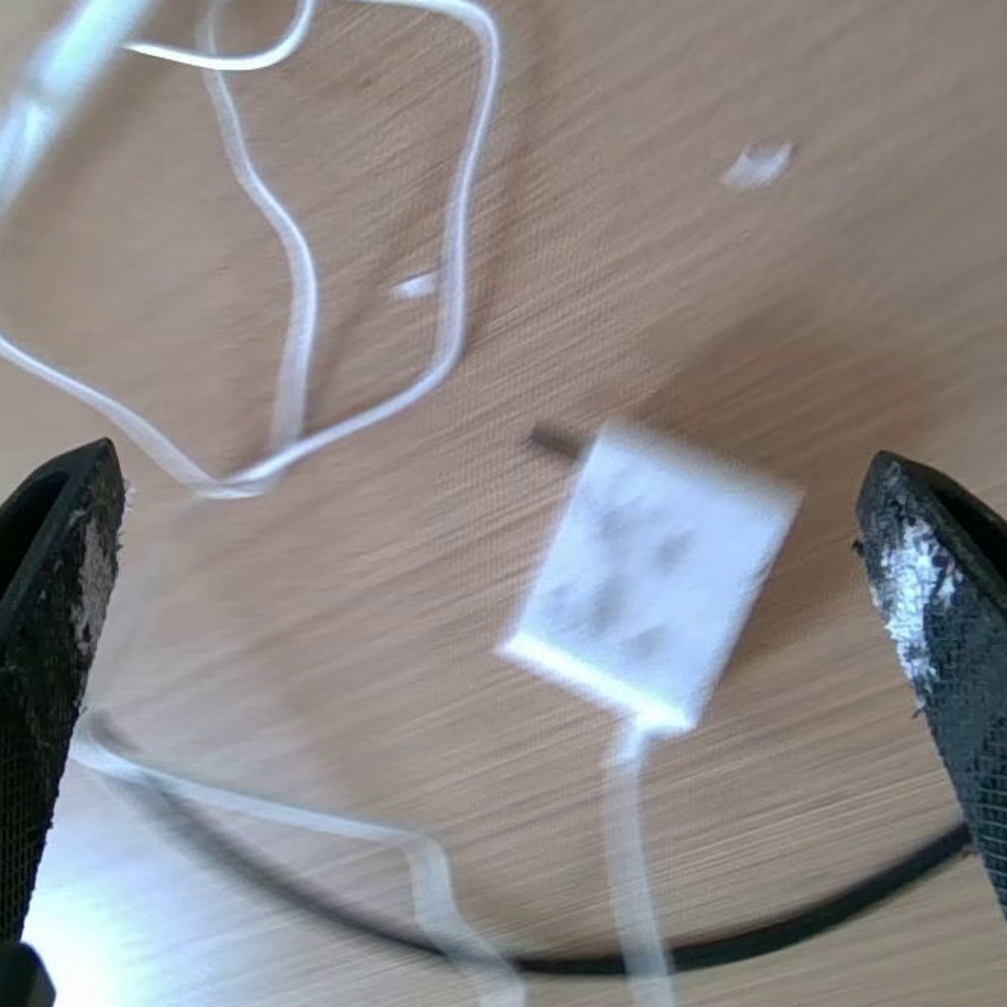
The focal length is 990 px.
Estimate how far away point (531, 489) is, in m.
0.260
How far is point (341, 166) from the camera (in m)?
0.272
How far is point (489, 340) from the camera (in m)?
0.261
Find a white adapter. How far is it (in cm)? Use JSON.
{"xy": [675, 520], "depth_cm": 19.7}
